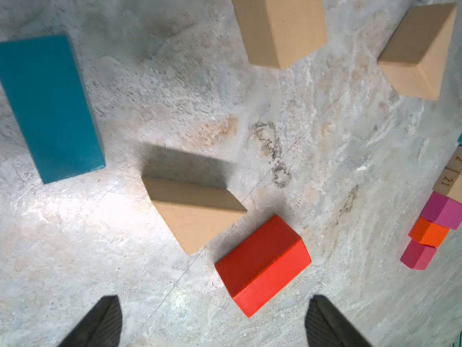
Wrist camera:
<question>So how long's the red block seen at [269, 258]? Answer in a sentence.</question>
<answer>At its longest, the red block seen at [269, 258] measures roughly 5.7 cm.</answer>
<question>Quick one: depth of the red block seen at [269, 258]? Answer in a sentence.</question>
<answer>Seen from the camera, the red block seen at [269, 258] lies at a depth of 17.4 cm.</answer>
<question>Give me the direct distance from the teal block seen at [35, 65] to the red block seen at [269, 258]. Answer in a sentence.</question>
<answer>Going straight from the teal block seen at [35, 65] to the red block seen at [269, 258] covers 15.9 cm.</answer>
